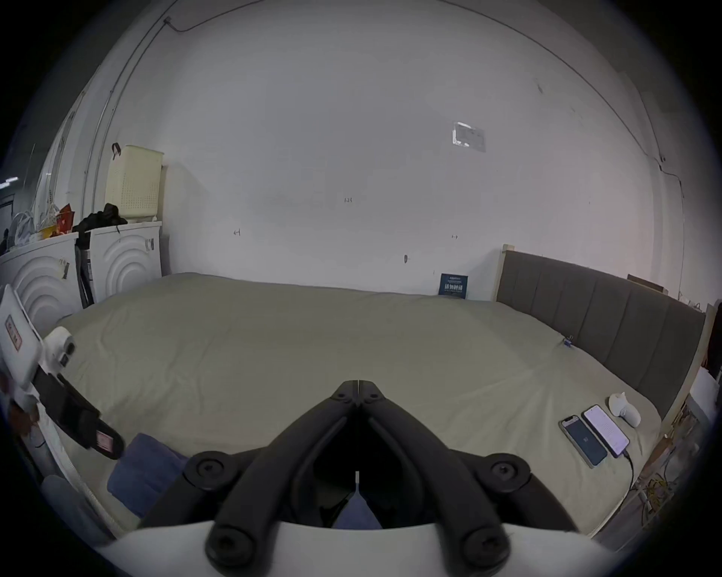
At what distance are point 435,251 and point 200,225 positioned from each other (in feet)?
4.68

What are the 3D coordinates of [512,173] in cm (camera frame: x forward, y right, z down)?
(98.2, 94.2, -71.9)

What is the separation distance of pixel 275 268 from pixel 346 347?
31.01 inches

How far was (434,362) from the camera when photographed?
1.596ft

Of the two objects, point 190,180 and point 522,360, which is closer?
point 522,360

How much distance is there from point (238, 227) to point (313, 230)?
455 mm

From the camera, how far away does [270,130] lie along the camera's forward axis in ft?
3.03

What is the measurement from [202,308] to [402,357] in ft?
2.28

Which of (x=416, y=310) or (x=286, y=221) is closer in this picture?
(x=416, y=310)

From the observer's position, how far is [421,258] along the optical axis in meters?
1.12

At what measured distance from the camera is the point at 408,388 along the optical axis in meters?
0.39

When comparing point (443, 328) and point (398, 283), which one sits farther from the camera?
point (398, 283)

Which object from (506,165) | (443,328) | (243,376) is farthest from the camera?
(506,165)

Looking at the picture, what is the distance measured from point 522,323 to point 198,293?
1.38m

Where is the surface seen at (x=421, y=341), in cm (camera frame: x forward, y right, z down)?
(59.0, 17.5, 15.1)

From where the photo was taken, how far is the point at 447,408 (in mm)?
339

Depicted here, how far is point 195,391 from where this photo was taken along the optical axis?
0.943 feet

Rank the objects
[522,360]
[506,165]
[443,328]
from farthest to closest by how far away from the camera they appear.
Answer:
[506,165]
[443,328]
[522,360]

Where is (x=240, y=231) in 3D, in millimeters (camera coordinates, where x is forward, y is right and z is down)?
(1074, -696, -329)

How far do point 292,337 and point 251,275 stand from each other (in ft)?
2.53

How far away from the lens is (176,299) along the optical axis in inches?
26.30

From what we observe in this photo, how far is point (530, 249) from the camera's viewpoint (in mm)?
1102

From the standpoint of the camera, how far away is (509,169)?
97.6 centimetres
